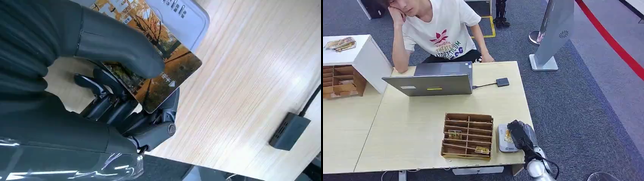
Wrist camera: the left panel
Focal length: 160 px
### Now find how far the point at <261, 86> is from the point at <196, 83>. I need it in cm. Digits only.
11.4

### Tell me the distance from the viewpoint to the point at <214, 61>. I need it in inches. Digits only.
8.3

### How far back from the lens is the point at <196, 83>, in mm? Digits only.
217

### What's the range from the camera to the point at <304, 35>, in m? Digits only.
0.234

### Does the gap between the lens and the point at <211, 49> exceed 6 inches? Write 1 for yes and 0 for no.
1

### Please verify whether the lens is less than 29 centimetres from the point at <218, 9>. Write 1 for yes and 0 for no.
1

